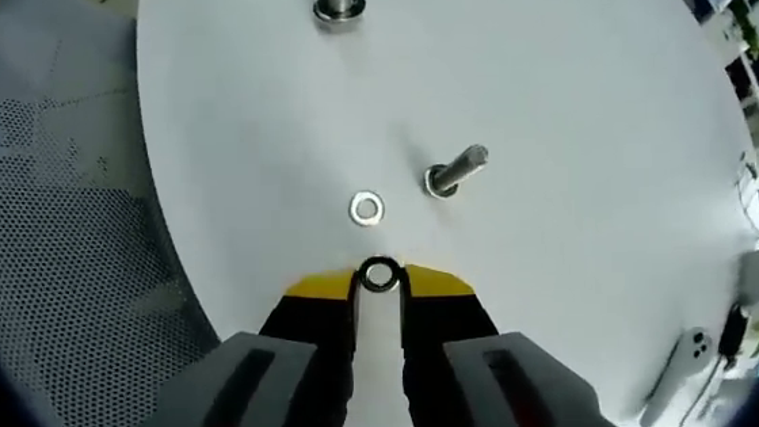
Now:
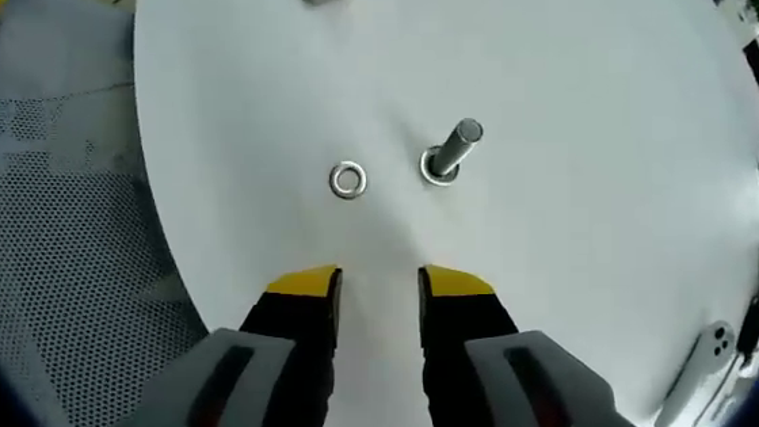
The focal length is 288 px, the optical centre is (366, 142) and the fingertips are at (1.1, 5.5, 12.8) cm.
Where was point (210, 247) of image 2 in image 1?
[219, 260]
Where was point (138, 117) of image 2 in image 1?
[142, 129]
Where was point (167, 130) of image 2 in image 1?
[175, 145]
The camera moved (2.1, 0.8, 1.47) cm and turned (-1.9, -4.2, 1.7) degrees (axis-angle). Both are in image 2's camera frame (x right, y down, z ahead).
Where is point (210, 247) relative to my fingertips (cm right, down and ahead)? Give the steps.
In image 1: (219, 260)
Lens distortion: too large to triangulate
Estimated depth ≈ 13.9 cm
Right of the camera ≈ -8.9 cm
Down from the camera ≈ 6.0 cm
From the fingertips = (right, down, depth) - fingertips = (-8.9, 6.0, 13.9) - (1.1, 5.5, 12.8) = (-10.0, 0.5, 1.1) cm
Between the fingers? no
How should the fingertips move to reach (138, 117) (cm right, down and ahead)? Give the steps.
In image 1: (142, 129)
Lens distortion: too large to triangulate
Estimated depth ≈ 16.7 cm
Right of the camera ≈ -17.3 cm
Down from the camera ≈ -1.9 cm
From the fingertips = (right, down, depth) - fingertips = (-17.3, -1.9, 16.7) - (1.1, 5.5, 12.8) = (-18.4, -7.4, 3.9) cm
Between the fingers? no
